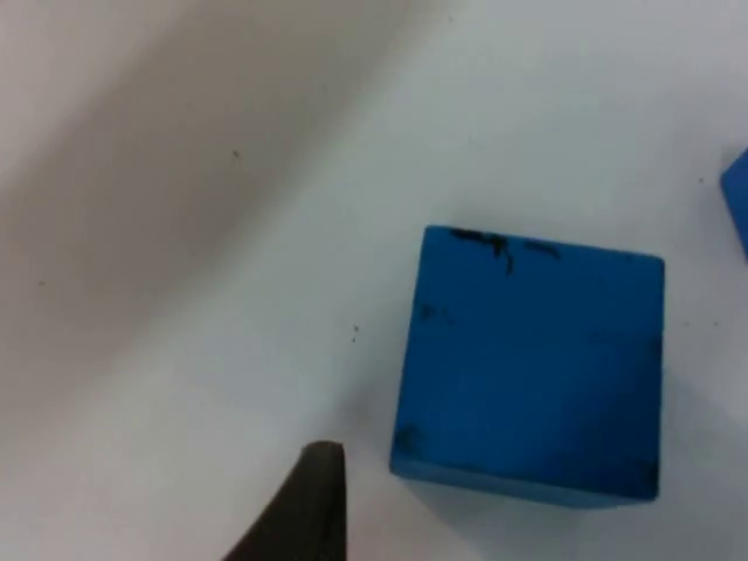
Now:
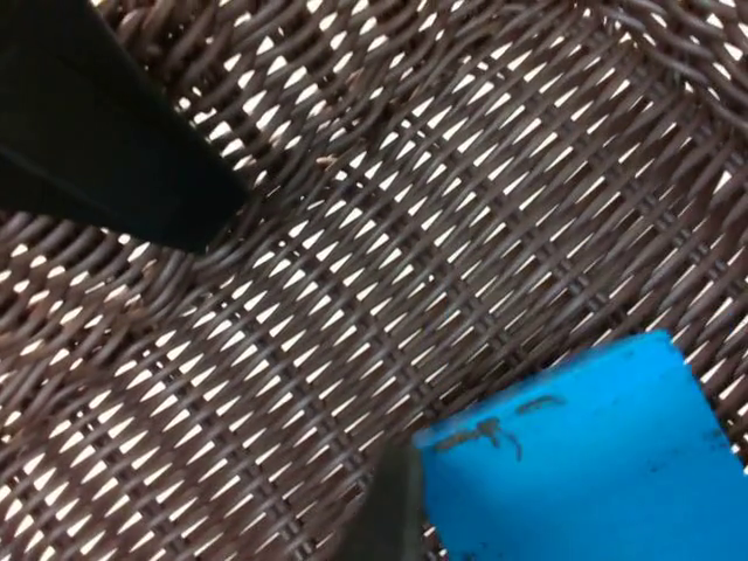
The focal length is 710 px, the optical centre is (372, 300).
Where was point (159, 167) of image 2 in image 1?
out of view
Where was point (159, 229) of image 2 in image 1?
out of view
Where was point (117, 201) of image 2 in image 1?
out of view
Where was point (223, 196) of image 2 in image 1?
out of view
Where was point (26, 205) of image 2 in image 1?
out of view
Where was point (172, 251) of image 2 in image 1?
out of view
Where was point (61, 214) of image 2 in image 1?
out of view
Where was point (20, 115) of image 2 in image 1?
out of view
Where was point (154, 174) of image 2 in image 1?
out of view
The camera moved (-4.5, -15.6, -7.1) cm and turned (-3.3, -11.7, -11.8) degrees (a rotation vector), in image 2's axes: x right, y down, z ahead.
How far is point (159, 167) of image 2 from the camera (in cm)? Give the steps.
Match in image 1: out of view, so can't triangulate
Depth by eye: about 15.2 cm
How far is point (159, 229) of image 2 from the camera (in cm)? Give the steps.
Match in image 1: out of view, so can't triangulate
Depth by eye: about 16.0 cm
